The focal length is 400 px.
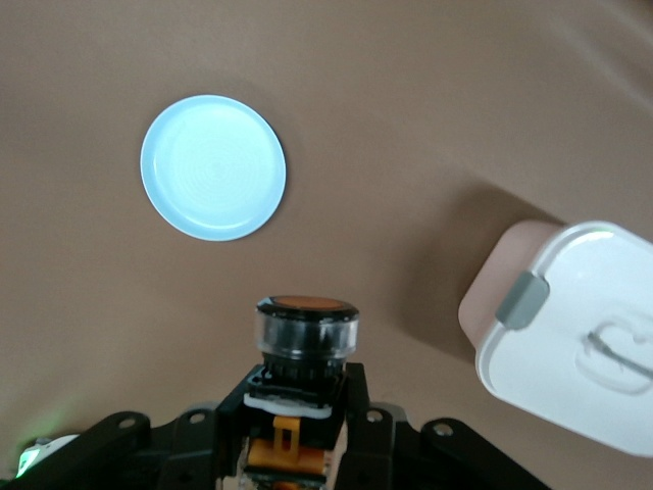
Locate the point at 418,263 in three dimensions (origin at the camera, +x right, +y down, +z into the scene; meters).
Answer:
(0.131, 0.021, 0.583)

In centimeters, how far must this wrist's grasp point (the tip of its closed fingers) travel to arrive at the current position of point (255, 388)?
3.8

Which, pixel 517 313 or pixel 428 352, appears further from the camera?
pixel 428 352

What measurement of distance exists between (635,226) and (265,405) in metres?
0.671

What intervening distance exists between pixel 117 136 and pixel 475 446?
551 mm

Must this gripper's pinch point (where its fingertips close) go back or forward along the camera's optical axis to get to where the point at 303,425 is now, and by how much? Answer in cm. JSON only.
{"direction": "back", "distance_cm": 4.4}

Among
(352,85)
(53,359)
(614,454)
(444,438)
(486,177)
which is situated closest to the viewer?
(444,438)

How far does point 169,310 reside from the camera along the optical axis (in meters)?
0.580

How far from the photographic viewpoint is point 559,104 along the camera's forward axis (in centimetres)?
53.1

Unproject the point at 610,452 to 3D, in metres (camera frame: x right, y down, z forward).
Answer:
(0.506, 0.366, 0.706)

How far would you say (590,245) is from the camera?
0.423 metres

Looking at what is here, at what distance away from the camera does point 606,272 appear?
43.4 cm

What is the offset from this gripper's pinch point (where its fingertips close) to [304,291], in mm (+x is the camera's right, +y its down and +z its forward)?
(-27, 0, 420)

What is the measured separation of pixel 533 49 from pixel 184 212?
50.9 centimetres

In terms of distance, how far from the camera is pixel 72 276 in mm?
557

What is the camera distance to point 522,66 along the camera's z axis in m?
0.514

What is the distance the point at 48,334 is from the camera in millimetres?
579

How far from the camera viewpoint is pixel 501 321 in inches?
17.54

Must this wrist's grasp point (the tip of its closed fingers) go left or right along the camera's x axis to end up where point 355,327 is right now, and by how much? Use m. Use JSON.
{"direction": "right", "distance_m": 0.019}

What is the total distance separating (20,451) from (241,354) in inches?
15.57

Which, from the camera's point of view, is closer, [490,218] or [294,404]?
[294,404]

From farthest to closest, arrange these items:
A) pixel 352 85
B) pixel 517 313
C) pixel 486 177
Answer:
pixel 486 177
pixel 352 85
pixel 517 313

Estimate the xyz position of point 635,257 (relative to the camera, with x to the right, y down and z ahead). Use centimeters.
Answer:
(33.5, 0.9, 43.0)

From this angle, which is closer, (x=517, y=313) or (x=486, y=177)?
(x=517, y=313)

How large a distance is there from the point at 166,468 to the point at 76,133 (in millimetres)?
545

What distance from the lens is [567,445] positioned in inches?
27.40

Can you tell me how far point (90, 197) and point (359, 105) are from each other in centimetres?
38.1
